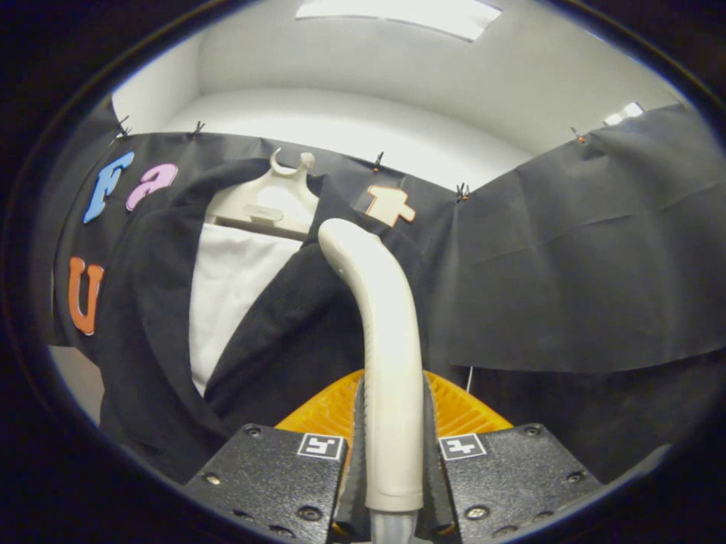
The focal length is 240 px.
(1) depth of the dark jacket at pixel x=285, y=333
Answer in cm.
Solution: Roughly 17.3 centimetres.
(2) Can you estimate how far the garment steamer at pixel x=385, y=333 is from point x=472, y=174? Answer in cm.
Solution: About 119.6 centimetres apart.
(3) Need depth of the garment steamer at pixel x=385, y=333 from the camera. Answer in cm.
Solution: I'd say 11.6 centimetres.
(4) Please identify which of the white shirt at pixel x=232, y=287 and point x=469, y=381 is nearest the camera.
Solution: It looks like the white shirt at pixel x=232, y=287 is nearer.
